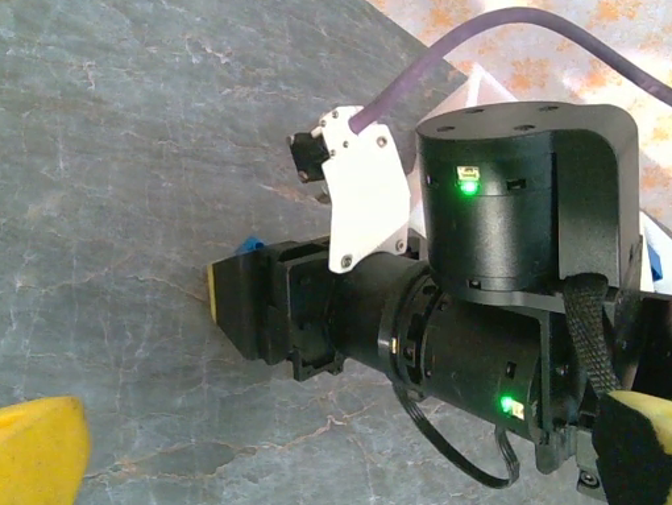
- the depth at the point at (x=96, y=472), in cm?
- In this image, the depth of the point at (x=96, y=472) is roughly 25 cm.
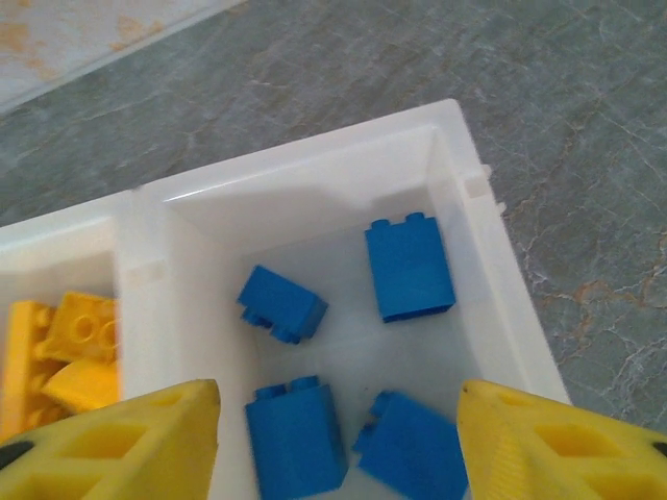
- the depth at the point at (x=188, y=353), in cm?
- In this image, the depth of the point at (x=188, y=353) is roughly 13 cm.
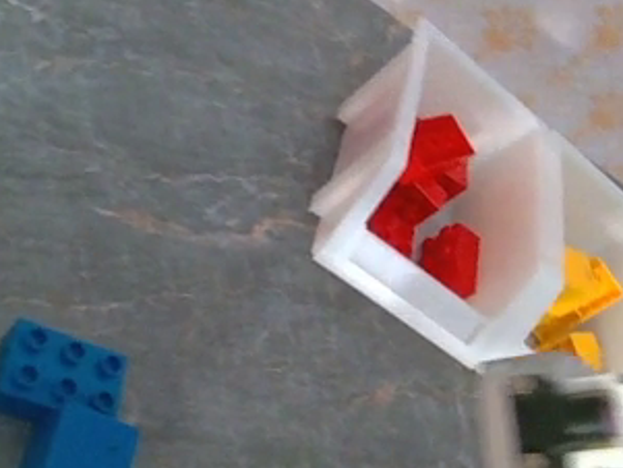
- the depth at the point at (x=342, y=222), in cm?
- In this image, the depth of the point at (x=342, y=222) is roughly 43 cm.
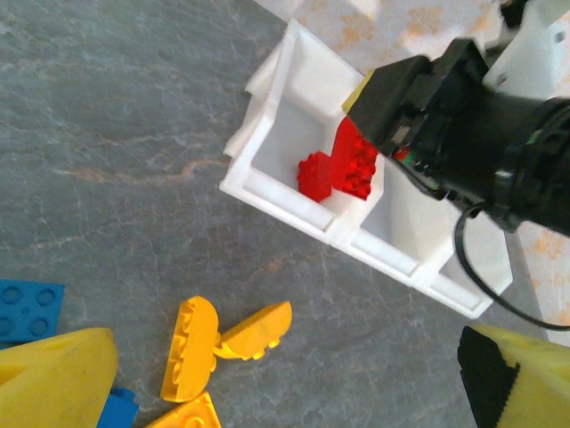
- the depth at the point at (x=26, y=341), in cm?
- In this image, the depth of the point at (x=26, y=341) is roughly 19 cm.
